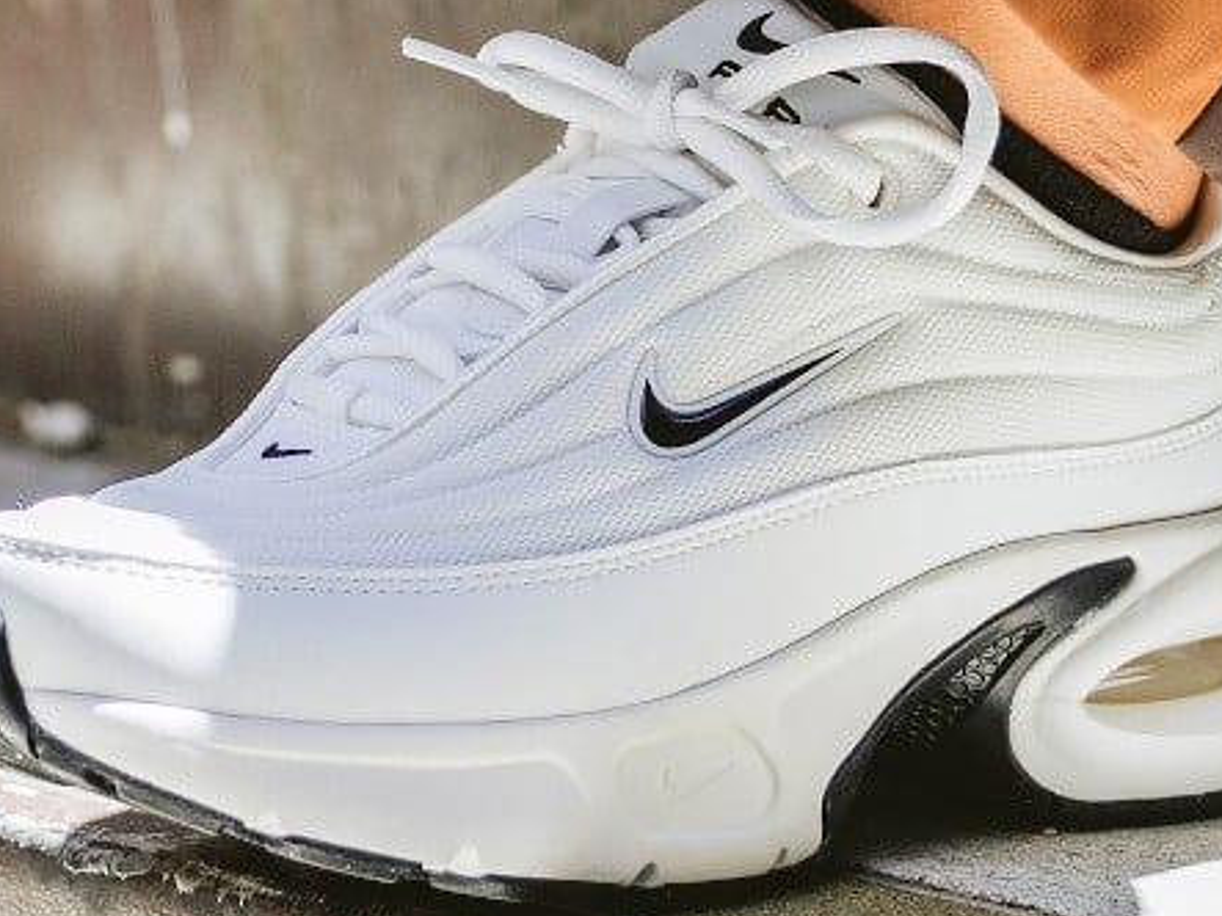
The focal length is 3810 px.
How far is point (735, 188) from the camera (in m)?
0.73
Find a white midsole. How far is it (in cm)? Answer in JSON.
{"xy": [823, 707], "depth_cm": 72.6}
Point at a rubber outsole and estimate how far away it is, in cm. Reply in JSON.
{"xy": [897, 738], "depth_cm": 75.3}
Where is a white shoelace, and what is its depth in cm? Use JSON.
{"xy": [633, 194], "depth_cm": 74.4}
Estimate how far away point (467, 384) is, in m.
0.73
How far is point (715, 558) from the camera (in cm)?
72.1
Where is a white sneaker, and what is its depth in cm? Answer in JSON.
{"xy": [710, 509], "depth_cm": 72.3}
